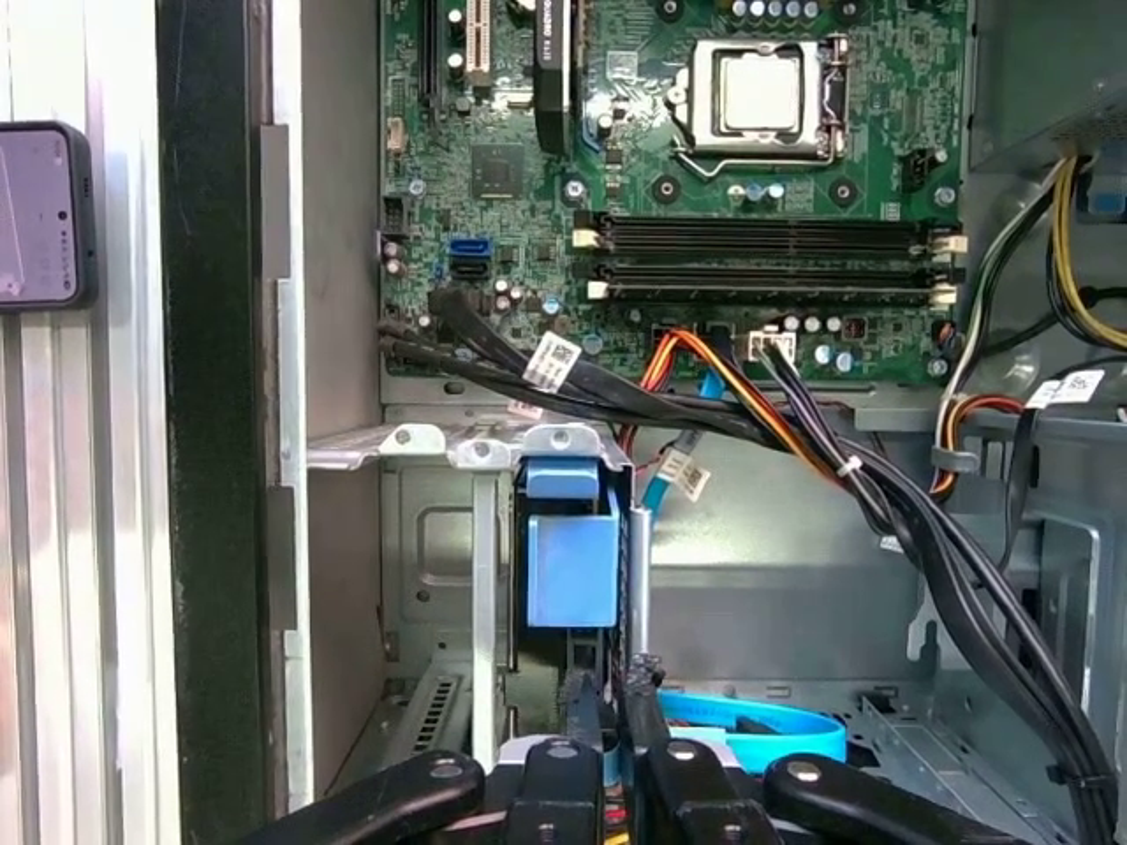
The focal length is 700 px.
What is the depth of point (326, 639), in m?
0.228
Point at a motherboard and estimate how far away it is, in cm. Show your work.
Pixel: (620, 171)
Edges: (381, 187), (959, 192)
Span in pixels = √((959 - 381)² + (192 - 187)²) = 578 px
Actual span ≈ 24.4 cm
Distance from the camera = focal length · actual span / span in pixels = 700 · 24.4 / 578 = 29.6 cm
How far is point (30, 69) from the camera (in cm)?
30.4
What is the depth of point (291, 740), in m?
0.154
